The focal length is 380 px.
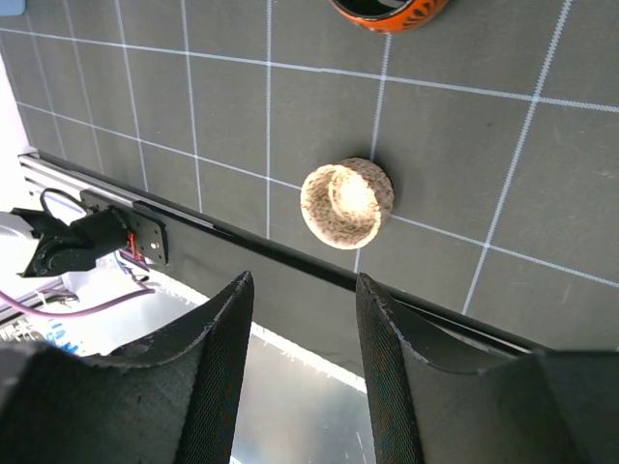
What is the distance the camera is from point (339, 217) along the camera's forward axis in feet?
1.128

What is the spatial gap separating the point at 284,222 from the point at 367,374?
0.937 feet

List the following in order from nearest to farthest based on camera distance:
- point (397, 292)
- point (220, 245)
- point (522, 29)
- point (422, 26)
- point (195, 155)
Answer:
point (522, 29) < point (422, 26) < point (397, 292) < point (195, 155) < point (220, 245)

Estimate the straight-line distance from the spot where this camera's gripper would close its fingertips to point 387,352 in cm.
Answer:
6.2

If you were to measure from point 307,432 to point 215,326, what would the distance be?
0.502 m

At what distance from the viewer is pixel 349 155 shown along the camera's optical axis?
32.5 cm

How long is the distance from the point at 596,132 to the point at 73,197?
67.8cm

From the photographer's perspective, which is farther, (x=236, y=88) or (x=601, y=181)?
(x=236, y=88)

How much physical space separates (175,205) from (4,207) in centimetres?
45.8

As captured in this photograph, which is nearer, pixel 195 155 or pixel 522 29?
pixel 522 29

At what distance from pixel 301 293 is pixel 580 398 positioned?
393 millimetres

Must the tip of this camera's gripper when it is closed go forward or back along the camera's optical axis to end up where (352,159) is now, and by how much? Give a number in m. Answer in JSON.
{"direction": "forward", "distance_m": 0.160}

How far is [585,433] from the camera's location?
0.107 feet

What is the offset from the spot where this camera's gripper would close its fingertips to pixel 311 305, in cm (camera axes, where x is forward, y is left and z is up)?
(27.0, -0.4, -6.4)

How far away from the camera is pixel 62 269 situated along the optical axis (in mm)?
475

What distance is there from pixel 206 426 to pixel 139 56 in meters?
0.448

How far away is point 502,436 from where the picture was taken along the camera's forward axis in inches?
1.81

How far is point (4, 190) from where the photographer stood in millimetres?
701

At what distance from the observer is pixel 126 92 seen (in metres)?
0.458

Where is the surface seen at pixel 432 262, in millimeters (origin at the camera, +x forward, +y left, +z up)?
(322, -104, -26)

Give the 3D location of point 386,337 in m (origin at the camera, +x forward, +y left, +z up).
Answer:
(0.093, -0.019, -0.026)

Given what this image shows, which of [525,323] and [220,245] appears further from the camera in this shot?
[220,245]

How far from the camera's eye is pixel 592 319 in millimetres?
269

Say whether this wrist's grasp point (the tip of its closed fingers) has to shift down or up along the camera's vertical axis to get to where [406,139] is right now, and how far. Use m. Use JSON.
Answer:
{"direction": "up", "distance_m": 0.089}

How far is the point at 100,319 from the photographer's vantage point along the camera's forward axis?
0.787 meters

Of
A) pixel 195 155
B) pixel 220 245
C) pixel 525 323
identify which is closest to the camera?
pixel 525 323

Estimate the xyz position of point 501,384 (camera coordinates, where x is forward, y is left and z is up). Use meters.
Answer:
(0.044, -0.022, -0.018)
